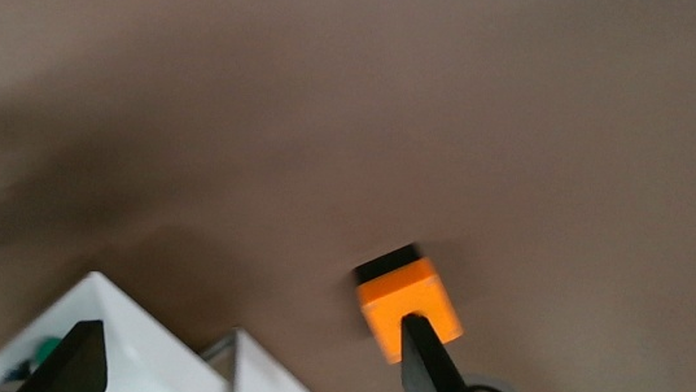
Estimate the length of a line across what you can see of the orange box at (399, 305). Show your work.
Real span ~ 7.8 cm
Edge pixels: (367, 320), (443, 286)
Span in pixels = sqrt((443 - 367)**2 + (320 - 286)**2) = 83 px
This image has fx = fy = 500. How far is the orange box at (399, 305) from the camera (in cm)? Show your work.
Depth = focal length * real span / span in pixels = 500 * 7.8 / 83 = 47.0 cm
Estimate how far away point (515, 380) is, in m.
0.584
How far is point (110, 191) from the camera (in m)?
0.492
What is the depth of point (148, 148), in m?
0.480
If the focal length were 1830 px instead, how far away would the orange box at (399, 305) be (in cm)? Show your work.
Depth = focal length * real span / span in pixels = 1830 * 7.8 / 83 = 172.0 cm
